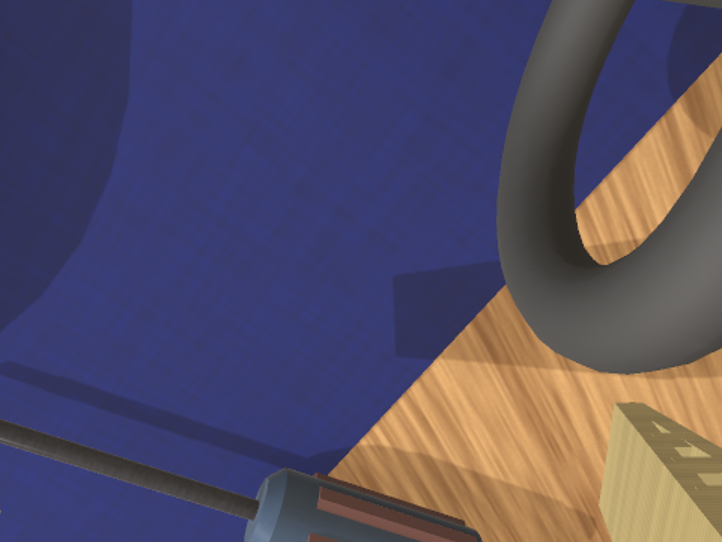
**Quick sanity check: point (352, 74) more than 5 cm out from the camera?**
Yes

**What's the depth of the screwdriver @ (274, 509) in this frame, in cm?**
Roughly 13.3 cm from the viewpoint.

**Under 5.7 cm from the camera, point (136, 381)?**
No

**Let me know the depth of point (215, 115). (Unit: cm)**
It's about 11.8 cm away.

